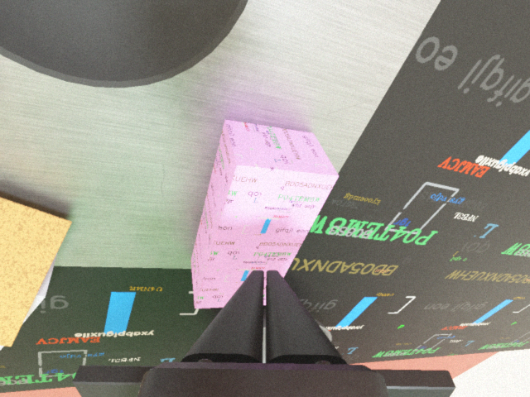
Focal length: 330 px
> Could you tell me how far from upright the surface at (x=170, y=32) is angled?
37°.
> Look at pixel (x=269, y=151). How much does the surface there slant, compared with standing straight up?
0°.
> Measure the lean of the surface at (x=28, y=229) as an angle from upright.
44°.
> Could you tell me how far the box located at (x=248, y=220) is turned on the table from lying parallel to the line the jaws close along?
73°.
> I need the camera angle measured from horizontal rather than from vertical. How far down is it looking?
45°.
